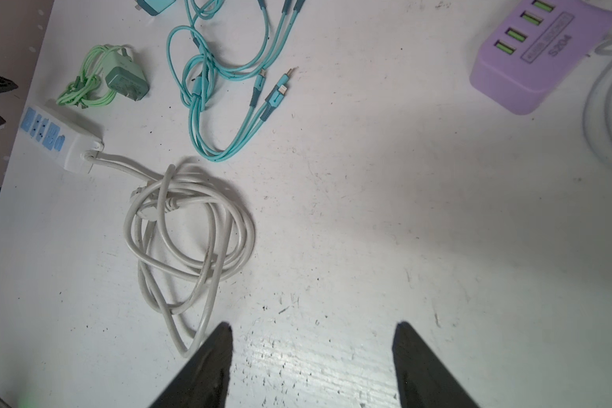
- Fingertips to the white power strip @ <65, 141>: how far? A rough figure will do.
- 45 cm
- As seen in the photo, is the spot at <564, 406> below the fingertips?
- yes
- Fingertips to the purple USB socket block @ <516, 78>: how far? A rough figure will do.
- 18 cm
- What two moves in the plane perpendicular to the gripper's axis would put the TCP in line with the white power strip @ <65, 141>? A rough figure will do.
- 34 cm to the left; 3 cm down
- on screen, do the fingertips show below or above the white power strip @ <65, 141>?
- below
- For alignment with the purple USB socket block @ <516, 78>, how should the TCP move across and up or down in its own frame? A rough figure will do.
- 13 cm to the right; 7 cm up
